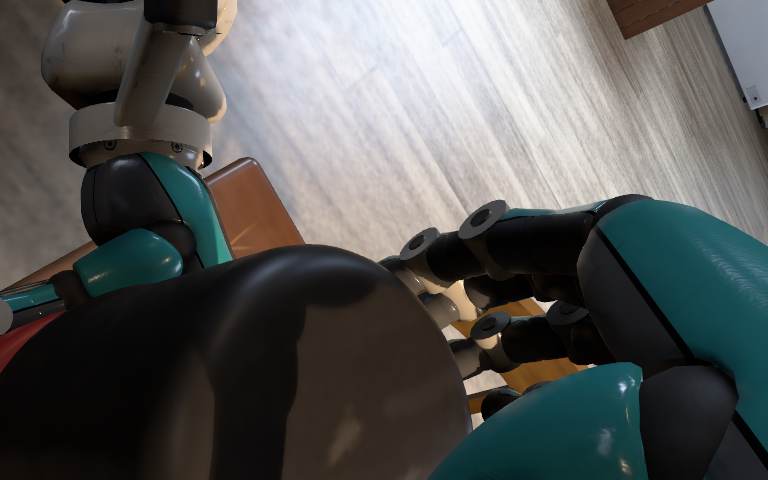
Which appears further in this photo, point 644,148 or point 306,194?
point 644,148

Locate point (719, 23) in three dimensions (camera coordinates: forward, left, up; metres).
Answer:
(5.081, -2.617, 1.689)

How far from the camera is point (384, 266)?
5.14 inches

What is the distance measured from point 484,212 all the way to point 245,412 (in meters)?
0.053

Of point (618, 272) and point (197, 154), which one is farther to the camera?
point (197, 154)

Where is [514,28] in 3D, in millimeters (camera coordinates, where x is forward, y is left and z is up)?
(2549, -511, 828)

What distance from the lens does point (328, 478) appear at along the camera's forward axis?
95 millimetres

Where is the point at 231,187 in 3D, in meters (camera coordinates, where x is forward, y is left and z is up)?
(0.447, 0.105, 0.036)

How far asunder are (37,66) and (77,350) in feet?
3.939

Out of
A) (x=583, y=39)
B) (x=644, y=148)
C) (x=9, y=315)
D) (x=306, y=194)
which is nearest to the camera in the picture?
(x=9, y=315)

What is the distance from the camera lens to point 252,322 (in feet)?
0.304

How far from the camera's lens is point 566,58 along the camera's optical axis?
2860 mm

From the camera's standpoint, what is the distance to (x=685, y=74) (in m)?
4.259

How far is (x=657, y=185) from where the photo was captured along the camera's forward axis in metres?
3.342

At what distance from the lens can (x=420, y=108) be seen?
76.71 inches

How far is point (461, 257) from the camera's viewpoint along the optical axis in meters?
0.116

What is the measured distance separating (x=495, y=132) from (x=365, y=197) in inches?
30.04

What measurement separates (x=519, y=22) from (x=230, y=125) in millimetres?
1598

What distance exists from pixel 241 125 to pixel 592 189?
1.762 metres

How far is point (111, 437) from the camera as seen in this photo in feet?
0.289

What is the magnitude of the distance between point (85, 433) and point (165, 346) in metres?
0.019

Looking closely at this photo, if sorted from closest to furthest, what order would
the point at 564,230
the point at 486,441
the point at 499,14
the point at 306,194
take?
1. the point at 486,441
2. the point at 564,230
3. the point at 306,194
4. the point at 499,14

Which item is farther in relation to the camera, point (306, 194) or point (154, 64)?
point (306, 194)
